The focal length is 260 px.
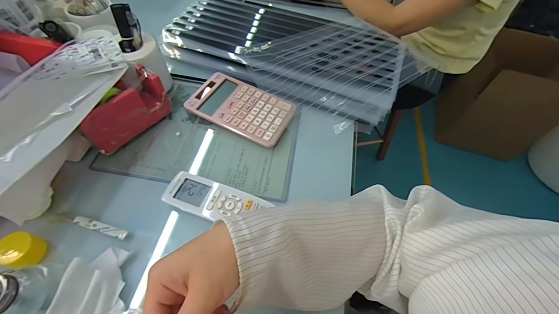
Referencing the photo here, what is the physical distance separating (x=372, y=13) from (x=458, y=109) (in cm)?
98.0

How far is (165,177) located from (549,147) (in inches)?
66.18

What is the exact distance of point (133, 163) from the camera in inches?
16.29

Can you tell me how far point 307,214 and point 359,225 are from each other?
64 millimetres

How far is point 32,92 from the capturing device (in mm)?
357

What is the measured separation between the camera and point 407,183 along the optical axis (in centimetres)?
132.7

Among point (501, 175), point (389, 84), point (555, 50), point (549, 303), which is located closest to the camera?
point (549, 303)

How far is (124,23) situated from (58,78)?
0.13m

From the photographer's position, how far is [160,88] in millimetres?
419

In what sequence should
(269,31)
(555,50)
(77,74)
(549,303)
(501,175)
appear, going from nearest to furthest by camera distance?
(549,303)
(77,74)
(269,31)
(555,50)
(501,175)

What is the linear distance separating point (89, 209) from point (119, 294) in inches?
5.22

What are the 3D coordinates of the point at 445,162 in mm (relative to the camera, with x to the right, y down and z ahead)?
(880, 30, 1392)

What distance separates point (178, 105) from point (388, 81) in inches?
15.21

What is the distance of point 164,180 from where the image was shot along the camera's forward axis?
39.8 centimetres

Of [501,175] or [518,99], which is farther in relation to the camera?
[501,175]

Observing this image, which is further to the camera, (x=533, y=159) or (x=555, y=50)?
(x=533, y=159)

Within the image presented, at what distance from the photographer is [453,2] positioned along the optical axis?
53.7cm

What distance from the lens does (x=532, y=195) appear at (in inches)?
49.32

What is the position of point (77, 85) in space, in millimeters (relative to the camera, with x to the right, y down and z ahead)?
(-291, -104, 378)

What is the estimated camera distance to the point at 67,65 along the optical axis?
38.6 centimetres

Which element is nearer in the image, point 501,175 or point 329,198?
point 329,198

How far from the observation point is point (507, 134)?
131.8 cm

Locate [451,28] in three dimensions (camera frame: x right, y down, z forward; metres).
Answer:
(0.468, -0.350, 0.712)
